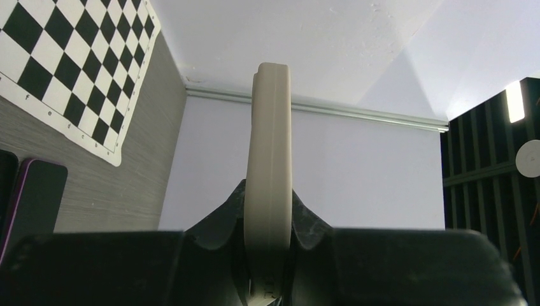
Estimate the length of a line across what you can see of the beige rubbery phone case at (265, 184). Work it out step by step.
True size ≈ 1.4 cm
Endpoints: (245, 184), (291, 185)
Apparent size = √((291 − 245)² + (185 − 184)²) = 46 px
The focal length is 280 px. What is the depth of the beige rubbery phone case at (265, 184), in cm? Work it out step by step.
Depth = focal length × true size ÷ apparent size = 280 × 1.4 ÷ 46 = 8.5 cm
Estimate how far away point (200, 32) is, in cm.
67.5
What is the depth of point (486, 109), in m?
2.261
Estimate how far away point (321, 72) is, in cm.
79.0
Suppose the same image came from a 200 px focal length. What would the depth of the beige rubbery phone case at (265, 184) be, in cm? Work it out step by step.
Depth = focal length × true size ÷ apparent size = 200 × 1.4 ÷ 46 = 6.1 cm
